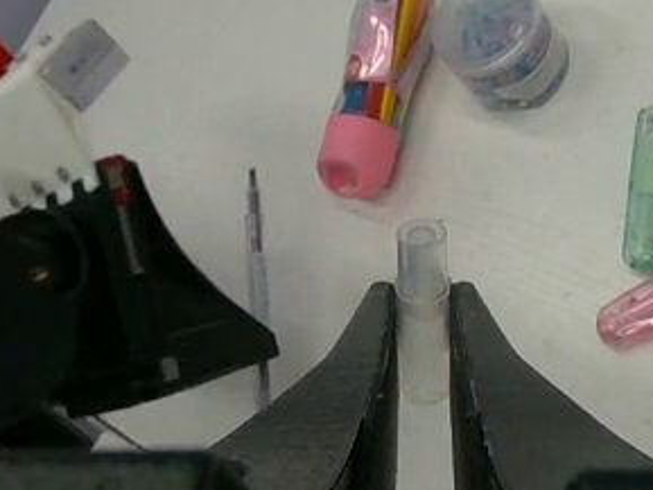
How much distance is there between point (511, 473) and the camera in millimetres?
74

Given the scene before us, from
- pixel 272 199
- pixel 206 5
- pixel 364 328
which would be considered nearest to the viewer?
pixel 364 328

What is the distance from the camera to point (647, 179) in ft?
1.35

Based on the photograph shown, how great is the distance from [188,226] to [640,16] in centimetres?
31.2

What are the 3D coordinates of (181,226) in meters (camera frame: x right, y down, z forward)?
(-0.093, -0.013, 0.599)

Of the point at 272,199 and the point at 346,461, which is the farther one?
the point at 272,199

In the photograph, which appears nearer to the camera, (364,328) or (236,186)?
(364,328)

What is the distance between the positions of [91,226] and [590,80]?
0.27m

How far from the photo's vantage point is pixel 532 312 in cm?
43.3

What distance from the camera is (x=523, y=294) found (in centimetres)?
43.8

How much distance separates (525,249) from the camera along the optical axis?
44.6cm

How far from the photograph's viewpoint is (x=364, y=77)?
500mm

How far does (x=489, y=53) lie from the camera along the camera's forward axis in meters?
0.44

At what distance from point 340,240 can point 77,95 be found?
0.19m

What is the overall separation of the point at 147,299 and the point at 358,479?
0.30m

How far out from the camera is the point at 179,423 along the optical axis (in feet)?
1.76

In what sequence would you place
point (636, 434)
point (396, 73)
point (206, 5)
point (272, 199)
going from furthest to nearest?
point (206, 5), point (272, 199), point (396, 73), point (636, 434)

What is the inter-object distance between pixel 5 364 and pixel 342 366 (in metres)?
0.18

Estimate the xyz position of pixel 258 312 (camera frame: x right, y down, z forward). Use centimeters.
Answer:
(-3.8, 3.9, 53.0)

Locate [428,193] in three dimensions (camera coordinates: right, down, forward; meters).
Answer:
(0.057, -0.029, 0.495)

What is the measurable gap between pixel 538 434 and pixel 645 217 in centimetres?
34.9

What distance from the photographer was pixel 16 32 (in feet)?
2.79

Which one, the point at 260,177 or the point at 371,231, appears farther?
the point at 260,177
